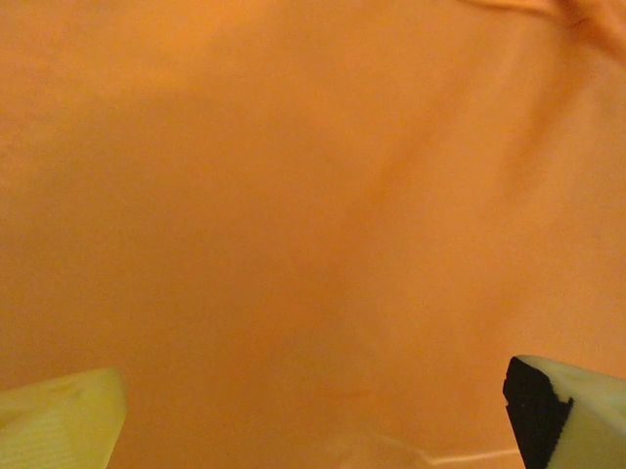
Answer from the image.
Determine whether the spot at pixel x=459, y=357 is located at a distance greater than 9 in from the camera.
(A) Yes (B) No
(B) No
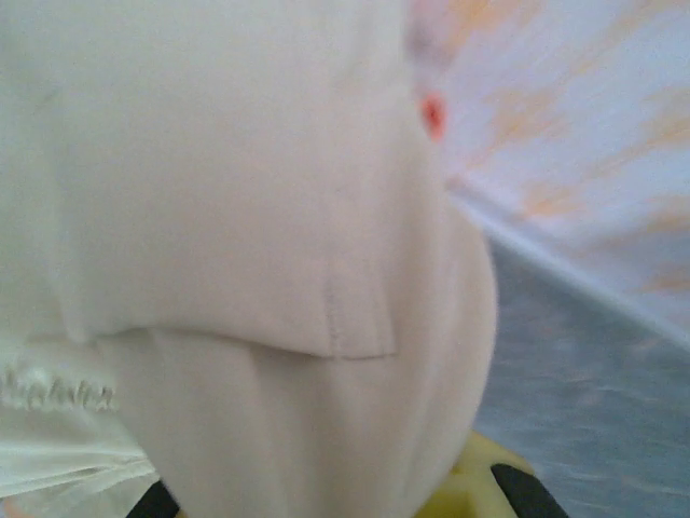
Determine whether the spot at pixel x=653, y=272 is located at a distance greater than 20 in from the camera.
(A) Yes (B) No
(B) No
